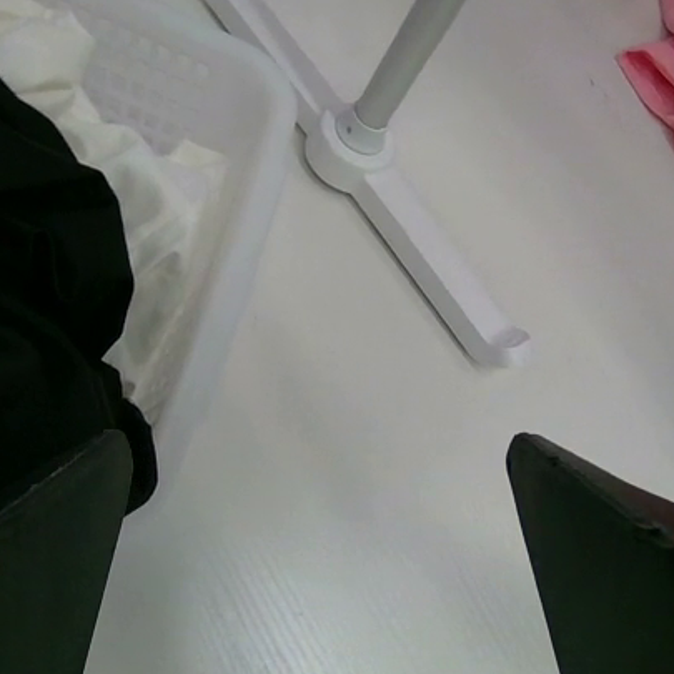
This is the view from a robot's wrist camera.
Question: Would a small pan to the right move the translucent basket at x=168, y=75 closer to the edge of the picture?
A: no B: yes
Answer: B

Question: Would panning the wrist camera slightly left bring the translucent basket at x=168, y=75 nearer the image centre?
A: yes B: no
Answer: A

